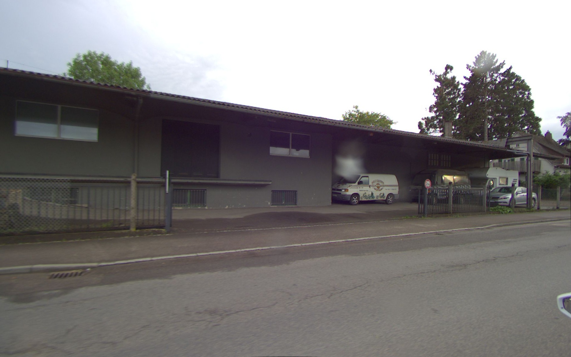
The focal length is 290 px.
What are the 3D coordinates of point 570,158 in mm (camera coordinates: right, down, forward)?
(42817, -3264, 44322)

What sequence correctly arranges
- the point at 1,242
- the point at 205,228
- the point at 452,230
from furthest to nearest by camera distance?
the point at 452,230, the point at 205,228, the point at 1,242

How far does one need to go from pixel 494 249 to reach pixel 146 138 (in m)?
12.9

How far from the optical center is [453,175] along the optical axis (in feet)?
71.0

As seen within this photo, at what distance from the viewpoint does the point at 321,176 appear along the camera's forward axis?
56.2 ft

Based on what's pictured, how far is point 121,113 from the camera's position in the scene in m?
12.2

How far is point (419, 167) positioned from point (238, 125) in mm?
15759

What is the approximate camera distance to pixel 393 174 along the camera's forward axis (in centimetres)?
1958

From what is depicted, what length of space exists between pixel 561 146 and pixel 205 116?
202ft

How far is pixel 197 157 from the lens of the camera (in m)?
14.0

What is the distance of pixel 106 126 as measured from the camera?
12016mm

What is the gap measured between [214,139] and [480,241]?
11518 mm

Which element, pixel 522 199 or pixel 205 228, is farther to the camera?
pixel 522 199

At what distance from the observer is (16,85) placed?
10.7m

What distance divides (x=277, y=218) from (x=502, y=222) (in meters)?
10.0

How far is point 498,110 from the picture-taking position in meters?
54.4

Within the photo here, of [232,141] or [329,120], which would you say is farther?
[232,141]

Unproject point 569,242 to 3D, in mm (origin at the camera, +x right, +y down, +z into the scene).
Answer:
(7738, 1622, 8034)

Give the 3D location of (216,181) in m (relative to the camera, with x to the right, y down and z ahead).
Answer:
(-3.39, 0.04, 14.06)

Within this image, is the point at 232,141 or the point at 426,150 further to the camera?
the point at 426,150

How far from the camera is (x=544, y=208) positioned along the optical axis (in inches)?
750

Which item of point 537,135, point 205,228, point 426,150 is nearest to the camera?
point 205,228

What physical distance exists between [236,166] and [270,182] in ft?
6.65
